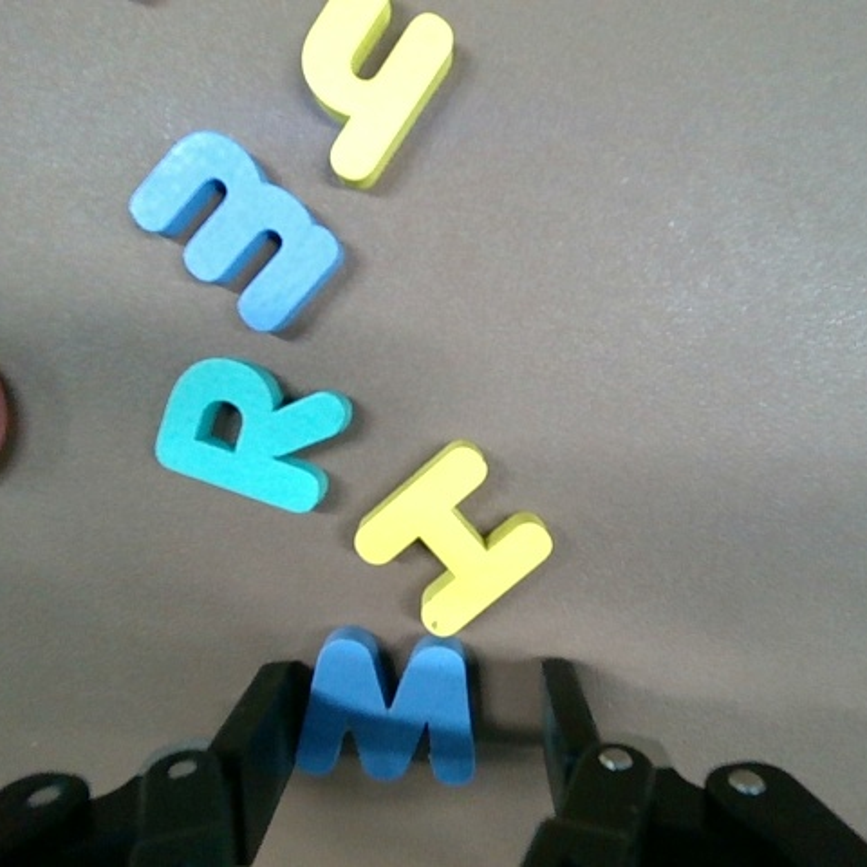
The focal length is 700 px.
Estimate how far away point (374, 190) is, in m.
0.138
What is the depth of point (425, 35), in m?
0.127
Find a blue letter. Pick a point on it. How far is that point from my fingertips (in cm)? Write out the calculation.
Where the fingertips would meet: pixel (418, 691), depth ~ 16.4 cm
Blue letter: pixel (349, 690), depth ~ 14.5 cm
Ahead = object depth - fingertip depth = 14.5 - 16.4 = -1.9 cm
Right of the fingertips ~ -1.3 cm
Down from the fingertips ~ -0.7 cm
Straight-line distance = sqrt(ahead**2 + right**2 + down**2) = sqrt((-1.9)**2 + (-1.3)**2 + (-0.7)**2) = 2.4 cm
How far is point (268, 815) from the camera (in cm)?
13.3
